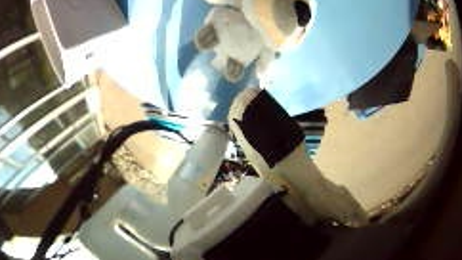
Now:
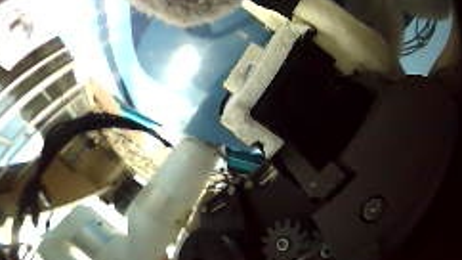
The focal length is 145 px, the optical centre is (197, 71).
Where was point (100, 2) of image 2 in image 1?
[157, 46]
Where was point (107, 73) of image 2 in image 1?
[152, 87]
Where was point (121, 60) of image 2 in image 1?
[167, 76]
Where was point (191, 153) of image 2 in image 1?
[210, 137]
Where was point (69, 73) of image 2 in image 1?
[80, 103]
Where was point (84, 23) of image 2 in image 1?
[140, 56]
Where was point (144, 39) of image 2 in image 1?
[185, 64]
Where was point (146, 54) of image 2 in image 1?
[185, 71]
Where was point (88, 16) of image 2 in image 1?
[145, 52]
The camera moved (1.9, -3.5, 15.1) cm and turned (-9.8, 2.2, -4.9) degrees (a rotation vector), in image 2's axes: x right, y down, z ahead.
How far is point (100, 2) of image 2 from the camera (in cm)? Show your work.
Match in image 1: (157, 46)
Lens distortion: too large to triangulate
Depth by eye ≈ 13.2 cm
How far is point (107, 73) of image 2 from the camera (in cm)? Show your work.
Match in image 1: (152, 87)
Lens distortion: too large to triangulate
Depth by eye ≈ 22.5 cm
